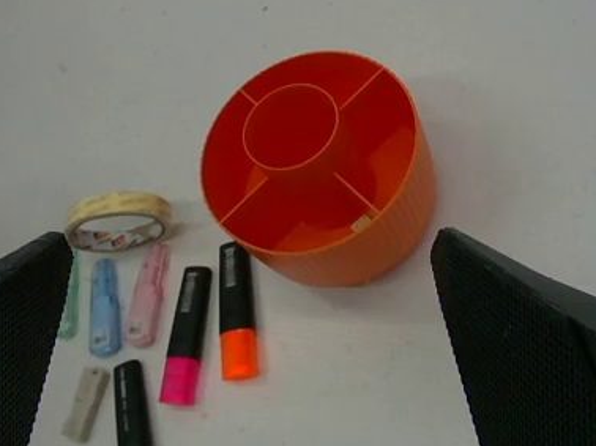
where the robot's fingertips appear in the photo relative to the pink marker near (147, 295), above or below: above
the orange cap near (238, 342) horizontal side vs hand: left
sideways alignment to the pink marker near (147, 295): left by 0.088 meters
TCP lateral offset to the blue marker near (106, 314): left by 0.124 meters
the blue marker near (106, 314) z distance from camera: 0.517 meters
